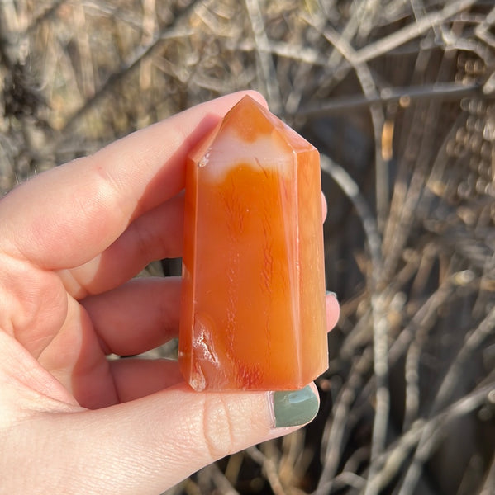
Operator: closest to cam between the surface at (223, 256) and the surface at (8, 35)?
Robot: the surface at (223, 256)
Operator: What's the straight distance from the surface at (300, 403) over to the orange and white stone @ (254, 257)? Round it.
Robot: 4 cm
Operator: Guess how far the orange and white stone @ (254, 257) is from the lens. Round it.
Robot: 22 cm
